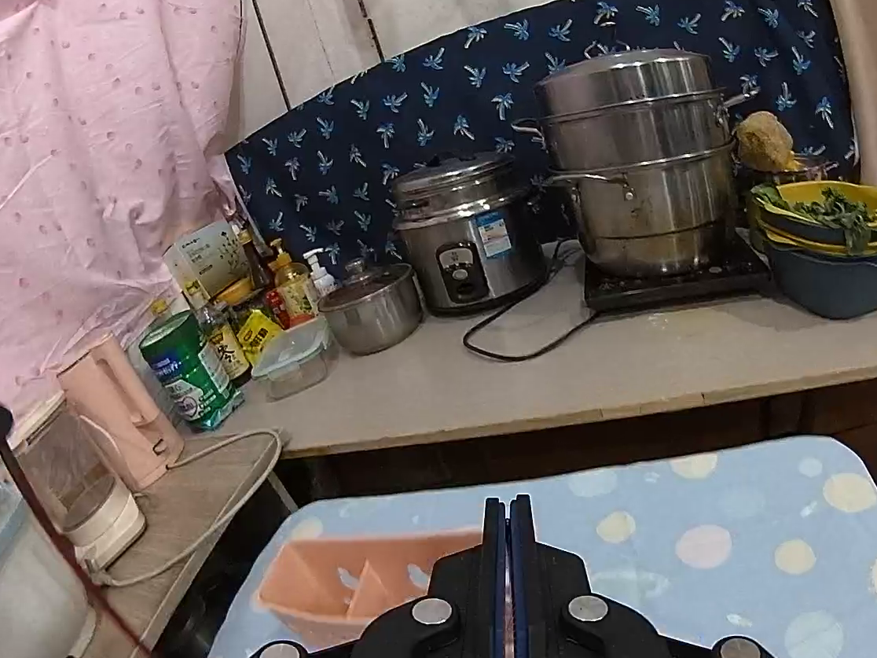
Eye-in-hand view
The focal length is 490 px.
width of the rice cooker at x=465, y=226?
0.230 m
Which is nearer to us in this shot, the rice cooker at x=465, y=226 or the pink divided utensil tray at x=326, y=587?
the pink divided utensil tray
